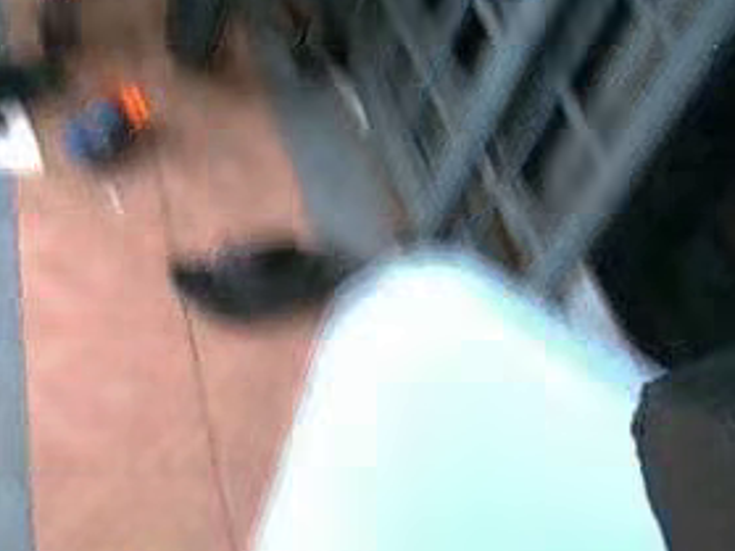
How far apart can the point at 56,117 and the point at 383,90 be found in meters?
0.420

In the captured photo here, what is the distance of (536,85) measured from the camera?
1143 mm

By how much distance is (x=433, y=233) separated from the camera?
4.058ft

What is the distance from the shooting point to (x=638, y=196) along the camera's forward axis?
3.355 feet

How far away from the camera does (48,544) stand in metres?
0.868

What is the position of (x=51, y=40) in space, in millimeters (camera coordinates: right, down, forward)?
(-401, -298, 1319)

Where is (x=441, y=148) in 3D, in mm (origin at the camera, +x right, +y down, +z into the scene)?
(82, -149, 1294)

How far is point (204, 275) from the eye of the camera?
3.624 ft

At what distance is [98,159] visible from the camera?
1.205 m

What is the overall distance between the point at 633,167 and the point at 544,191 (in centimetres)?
19.6

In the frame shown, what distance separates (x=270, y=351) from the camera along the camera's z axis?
3.556 ft

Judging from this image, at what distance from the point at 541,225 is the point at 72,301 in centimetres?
50.9

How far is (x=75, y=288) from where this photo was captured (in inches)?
41.83

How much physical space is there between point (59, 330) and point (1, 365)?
71 millimetres

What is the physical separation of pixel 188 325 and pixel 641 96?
48.1 cm

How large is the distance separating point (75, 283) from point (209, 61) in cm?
38.9

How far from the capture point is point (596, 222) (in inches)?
41.16

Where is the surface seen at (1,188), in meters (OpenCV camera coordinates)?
(-0.401, -0.097, 1.128)
